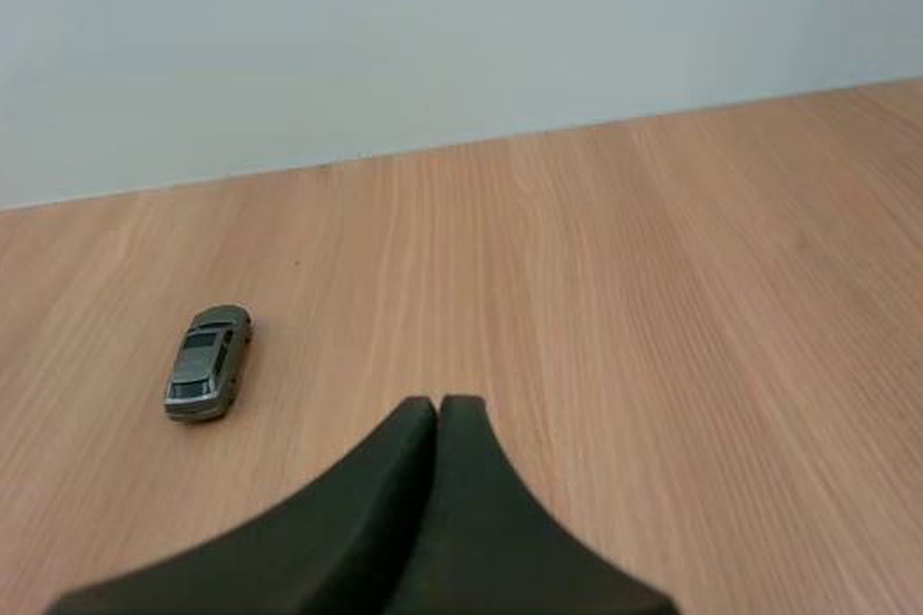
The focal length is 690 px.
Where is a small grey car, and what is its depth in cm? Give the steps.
Pixel: (201, 390)
Edges: (177, 356), (239, 371)
Size in the image = √((239 − 177)² + (371 − 356)²) = 64 px
Physical size ≈ 2.7 cm
Depth = focal length × physical size / size in the image = 690 × 2.7 / 64 = 29.1 cm
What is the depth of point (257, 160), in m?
0.484
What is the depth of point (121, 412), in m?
0.308
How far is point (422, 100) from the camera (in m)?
0.469
